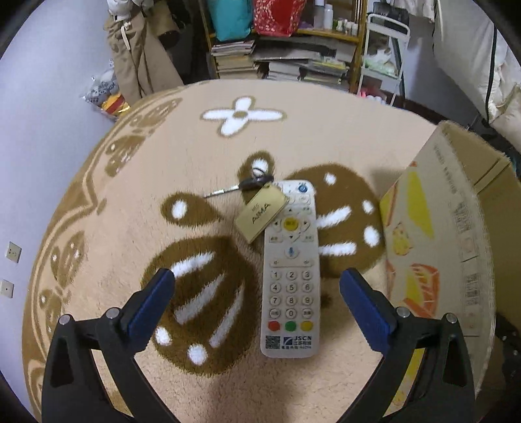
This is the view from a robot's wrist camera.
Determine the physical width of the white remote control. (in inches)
1.7 inches.
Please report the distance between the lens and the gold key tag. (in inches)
6.6 inches.
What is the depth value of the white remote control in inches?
5.7 inches.
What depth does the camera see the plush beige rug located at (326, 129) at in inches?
8.9 inches.
